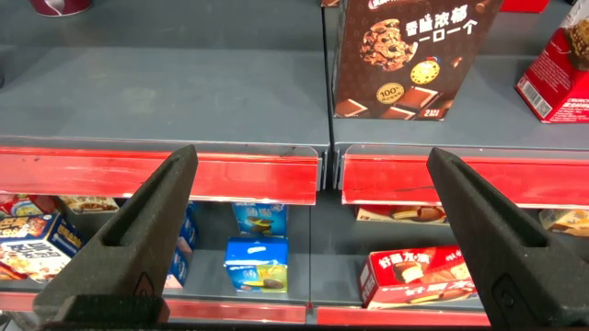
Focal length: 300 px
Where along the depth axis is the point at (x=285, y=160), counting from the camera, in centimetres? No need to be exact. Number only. 22
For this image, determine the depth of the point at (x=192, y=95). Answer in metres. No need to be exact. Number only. 0.26
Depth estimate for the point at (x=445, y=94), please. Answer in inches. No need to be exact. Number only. 9
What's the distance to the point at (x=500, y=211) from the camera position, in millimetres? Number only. 89
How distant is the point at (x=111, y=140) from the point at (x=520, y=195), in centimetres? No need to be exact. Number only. 31
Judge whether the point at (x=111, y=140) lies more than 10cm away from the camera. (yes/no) yes
